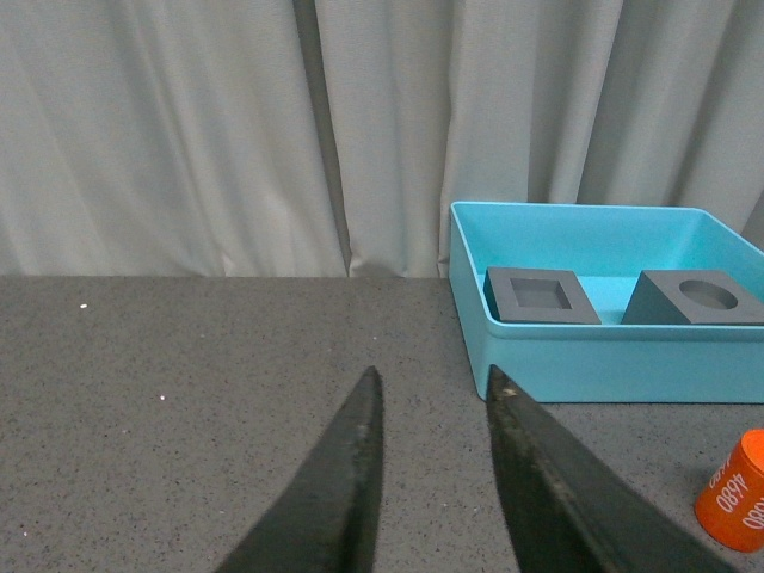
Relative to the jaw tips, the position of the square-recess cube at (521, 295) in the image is higher.
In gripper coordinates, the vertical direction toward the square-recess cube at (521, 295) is down.
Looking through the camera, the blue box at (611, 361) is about 41.5cm away.
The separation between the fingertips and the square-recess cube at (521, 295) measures 39.6cm.
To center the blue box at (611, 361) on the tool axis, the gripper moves 19.2cm to the right and 19.2cm down.
